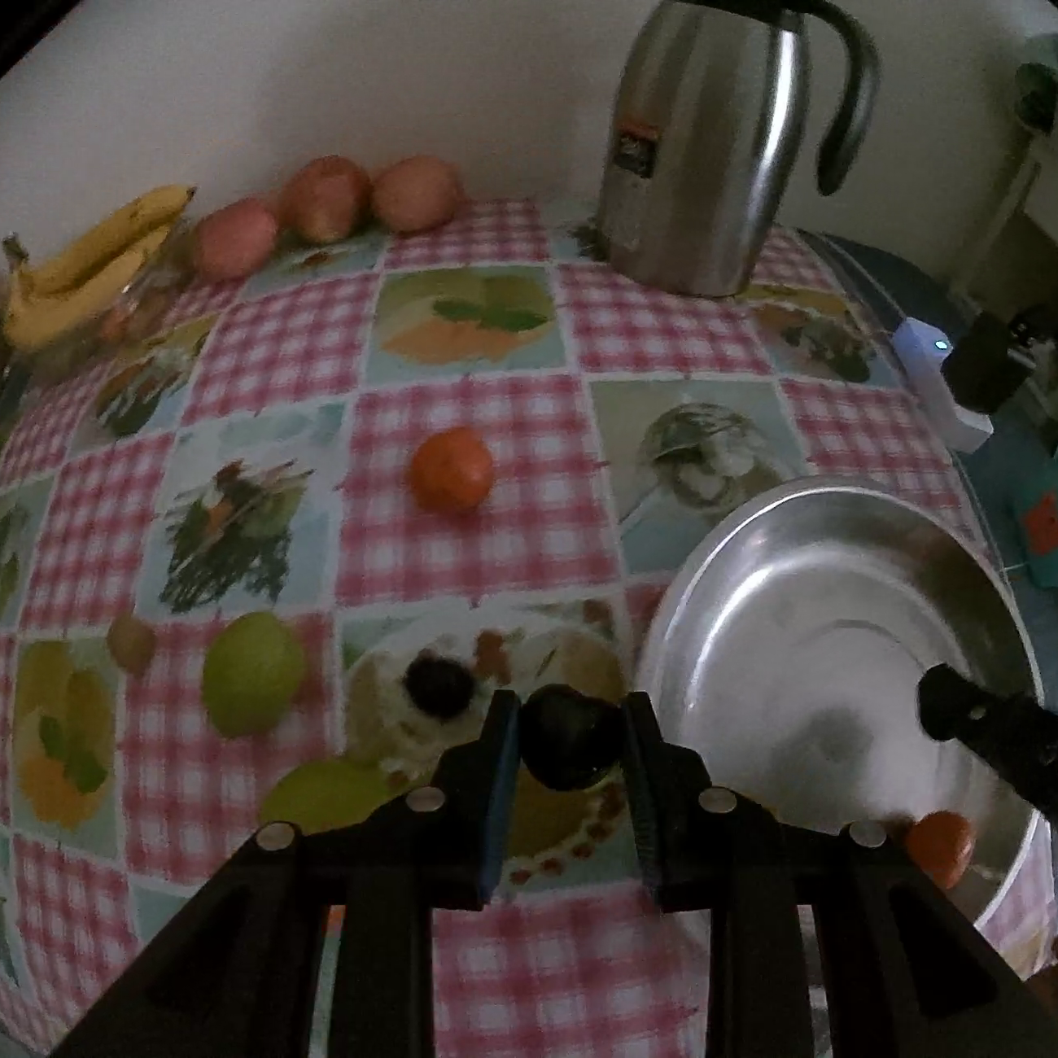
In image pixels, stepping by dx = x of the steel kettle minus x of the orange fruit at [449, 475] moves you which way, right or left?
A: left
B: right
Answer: B
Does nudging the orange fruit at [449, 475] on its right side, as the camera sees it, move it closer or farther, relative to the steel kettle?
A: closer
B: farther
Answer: B
